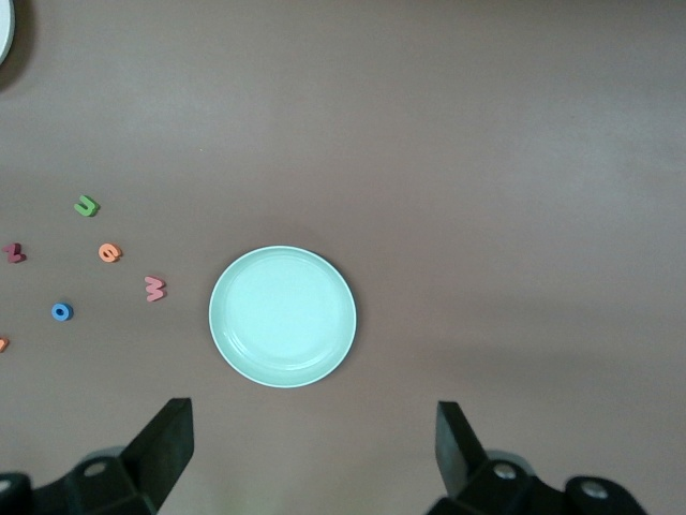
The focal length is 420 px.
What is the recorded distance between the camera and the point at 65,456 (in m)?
0.638

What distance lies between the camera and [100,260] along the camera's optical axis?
1.903 ft

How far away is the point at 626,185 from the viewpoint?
532 millimetres

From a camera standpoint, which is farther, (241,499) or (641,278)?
(241,499)

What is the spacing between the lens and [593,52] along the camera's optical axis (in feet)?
1.659

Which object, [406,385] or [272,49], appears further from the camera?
[406,385]

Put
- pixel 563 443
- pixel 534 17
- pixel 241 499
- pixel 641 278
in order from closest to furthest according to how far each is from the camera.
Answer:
pixel 534 17, pixel 641 278, pixel 563 443, pixel 241 499

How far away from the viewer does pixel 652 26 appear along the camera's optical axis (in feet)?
1.636

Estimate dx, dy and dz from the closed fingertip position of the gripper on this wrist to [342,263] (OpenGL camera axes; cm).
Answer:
(0.6, 5.4, -40.2)

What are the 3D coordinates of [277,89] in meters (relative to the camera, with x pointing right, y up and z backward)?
(-0.088, 0.217, -0.529)

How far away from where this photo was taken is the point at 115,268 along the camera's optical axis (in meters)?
0.581

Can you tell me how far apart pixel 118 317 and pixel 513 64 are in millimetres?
633

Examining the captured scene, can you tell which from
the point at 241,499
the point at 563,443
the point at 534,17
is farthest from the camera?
the point at 241,499

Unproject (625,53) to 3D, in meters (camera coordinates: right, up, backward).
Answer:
(0.344, 0.253, -0.505)

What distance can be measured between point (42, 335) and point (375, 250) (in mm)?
504

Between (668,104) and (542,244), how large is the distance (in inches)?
8.88

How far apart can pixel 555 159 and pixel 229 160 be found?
0.423m

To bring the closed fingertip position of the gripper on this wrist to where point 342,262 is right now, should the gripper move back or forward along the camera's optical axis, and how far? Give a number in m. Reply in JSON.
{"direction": "forward", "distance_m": 0.401}

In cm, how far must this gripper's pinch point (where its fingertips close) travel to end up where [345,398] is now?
45.9

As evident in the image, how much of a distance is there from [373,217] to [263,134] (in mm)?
180

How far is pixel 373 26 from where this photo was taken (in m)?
0.511

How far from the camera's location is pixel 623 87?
0.511 meters

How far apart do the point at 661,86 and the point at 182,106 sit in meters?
0.605

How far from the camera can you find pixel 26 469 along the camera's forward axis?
644mm

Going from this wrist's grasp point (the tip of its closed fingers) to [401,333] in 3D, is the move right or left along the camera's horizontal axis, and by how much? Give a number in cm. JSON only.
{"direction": "right", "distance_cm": 8.8}

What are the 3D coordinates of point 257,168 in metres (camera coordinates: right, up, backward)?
(-0.116, 0.119, -0.548)

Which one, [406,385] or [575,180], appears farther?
[406,385]
